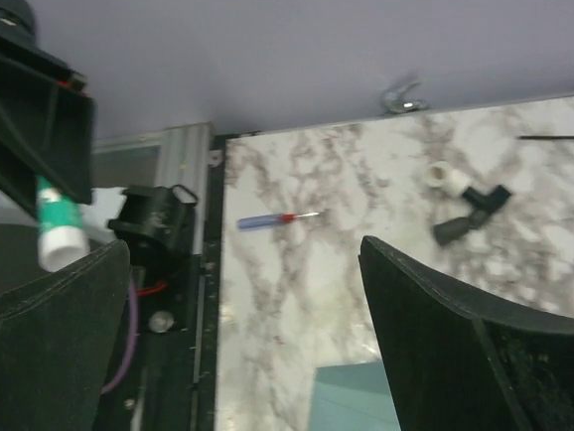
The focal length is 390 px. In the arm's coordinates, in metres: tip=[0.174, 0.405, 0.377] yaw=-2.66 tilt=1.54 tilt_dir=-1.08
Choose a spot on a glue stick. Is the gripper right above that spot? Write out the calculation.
Glue stick: pixel (64, 244)
Where the gripper would land: (297, 413)
Gap right in the picture ≈ -0.085 m
Gap up in the picture ≈ 0.014 m
Picture right, in the arm's axes = (cos(yaw), sin(yaw)) = (cos(-2.66), sin(-2.66)) = (-0.886, -0.463)
Picture up, in the arm's axes = (-sin(yaw), cos(yaw)) = (0.463, -0.886)
Move = gap right × picture right + gap up × picture up = -0.085 × (-0.886, -0.463) + 0.014 × (0.463, -0.886) = (0.082, 0.027) m
New position = tip + move = (0.174, 0.405) + (0.082, 0.027) = (0.256, 0.432) m
Distance to move = √(0.082² + 0.027²) = 0.086 m
Lined up (within 0.02 m)? 0.086 ≥ 0.02, so no
